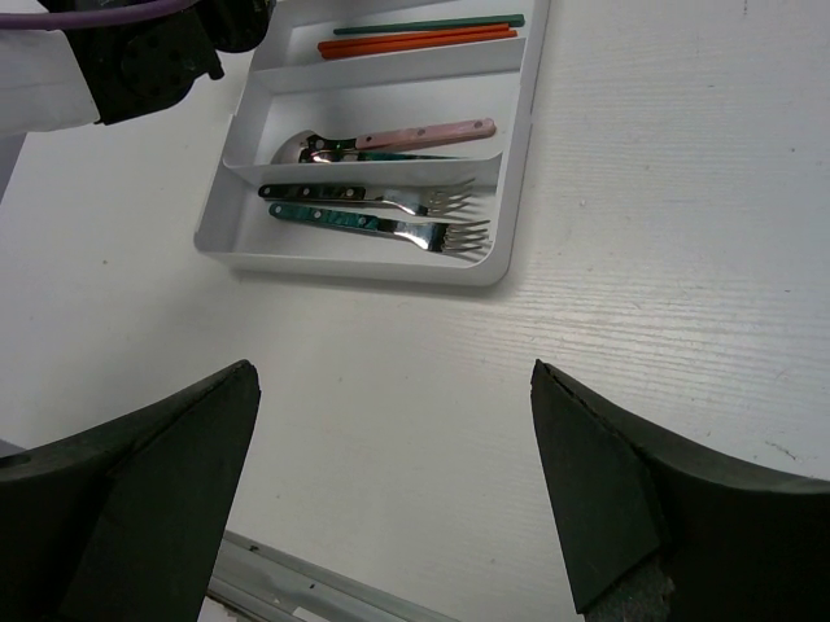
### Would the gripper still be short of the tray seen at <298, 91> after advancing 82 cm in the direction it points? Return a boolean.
False

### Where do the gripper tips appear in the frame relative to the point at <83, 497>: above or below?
Above.

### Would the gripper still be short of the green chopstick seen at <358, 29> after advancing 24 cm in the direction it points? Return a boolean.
True

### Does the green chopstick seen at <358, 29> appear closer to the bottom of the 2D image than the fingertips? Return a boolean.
False.

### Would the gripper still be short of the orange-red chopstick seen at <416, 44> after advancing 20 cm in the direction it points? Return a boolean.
True

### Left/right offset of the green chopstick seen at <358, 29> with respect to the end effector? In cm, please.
Left: 5.0 cm.

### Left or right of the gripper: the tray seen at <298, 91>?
Left.

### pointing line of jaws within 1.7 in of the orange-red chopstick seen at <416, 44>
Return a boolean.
False

